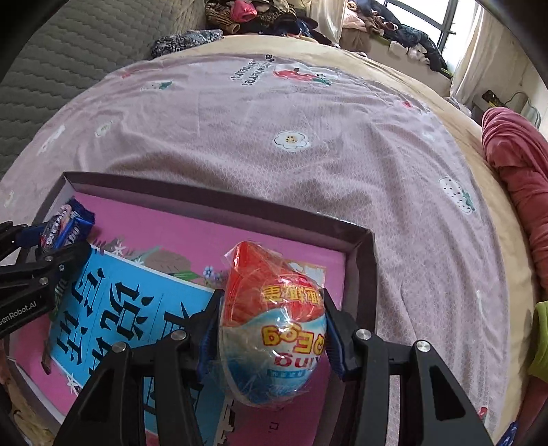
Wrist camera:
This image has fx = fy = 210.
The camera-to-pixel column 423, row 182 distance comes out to one hundred ninety-three millimetres.
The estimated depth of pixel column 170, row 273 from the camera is one hundred thirty-one millimetres.
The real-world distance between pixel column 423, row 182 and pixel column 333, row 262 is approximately one hundred sixty-six millimetres.
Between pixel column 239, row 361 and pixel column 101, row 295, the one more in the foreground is pixel column 239, row 361.
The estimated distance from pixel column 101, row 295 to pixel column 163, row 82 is three hundred seventy-nine millimetres.
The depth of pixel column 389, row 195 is one hundred seventy-four millimetres.
